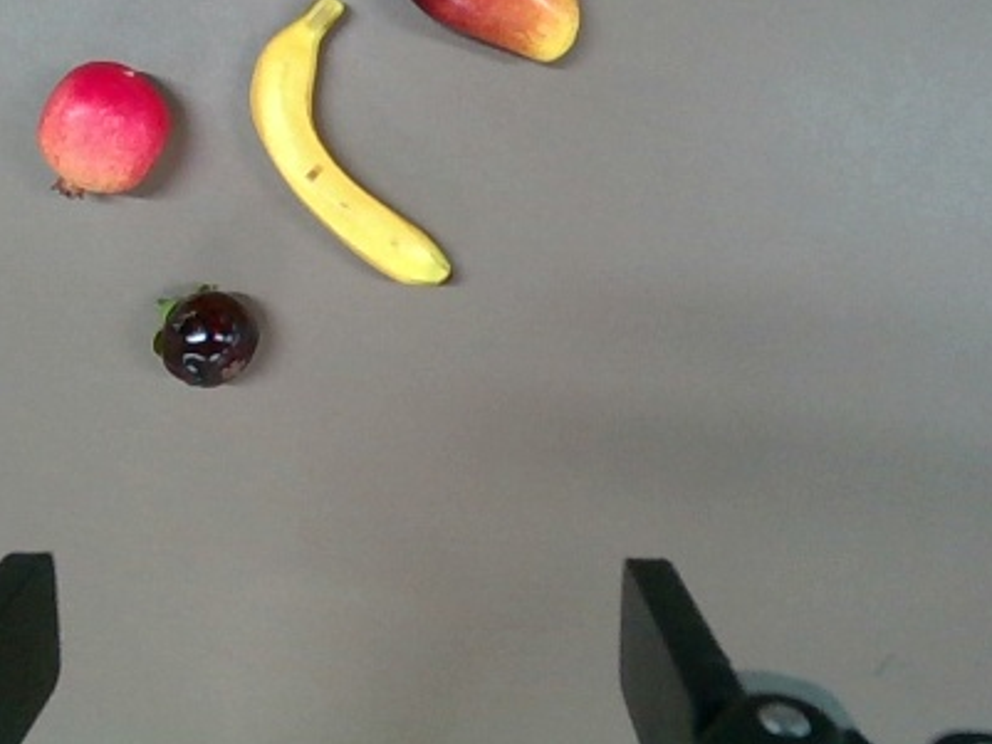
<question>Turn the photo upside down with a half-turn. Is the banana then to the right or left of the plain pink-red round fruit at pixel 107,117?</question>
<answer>Left.</answer>
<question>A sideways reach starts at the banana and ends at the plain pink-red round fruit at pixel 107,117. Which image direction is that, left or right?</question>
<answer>Left.</answer>
